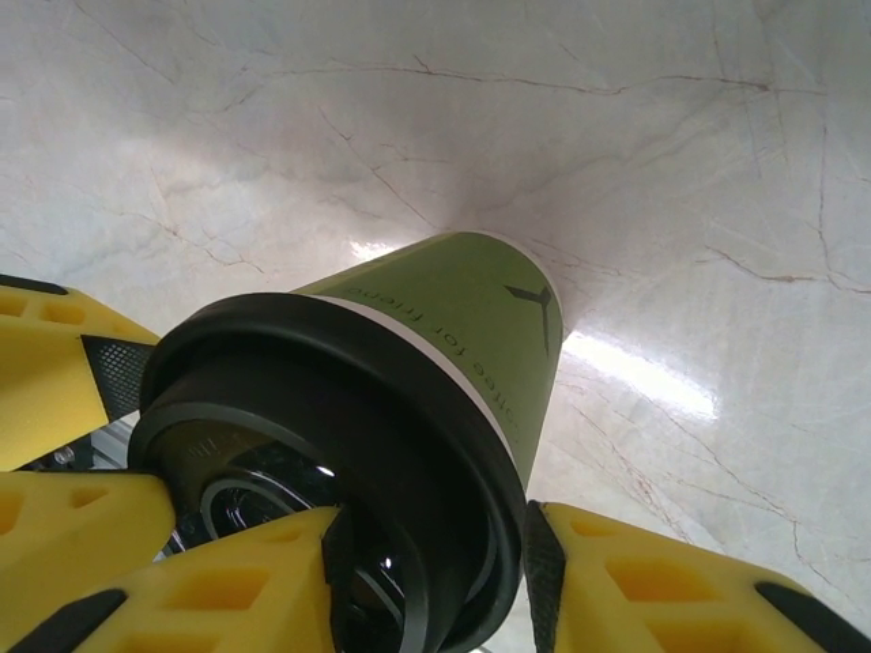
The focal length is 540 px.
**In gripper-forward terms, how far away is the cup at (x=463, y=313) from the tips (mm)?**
The cup at (x=463, y=313) is 39 mm ahead.

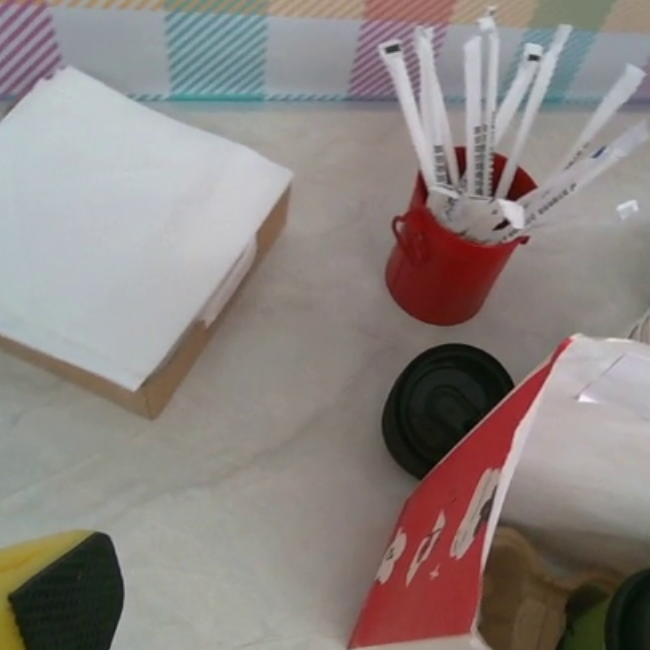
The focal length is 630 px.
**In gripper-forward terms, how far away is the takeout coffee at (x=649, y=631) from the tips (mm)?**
The takeout coffee at (x=649, y=631) is 146 mm ahead.

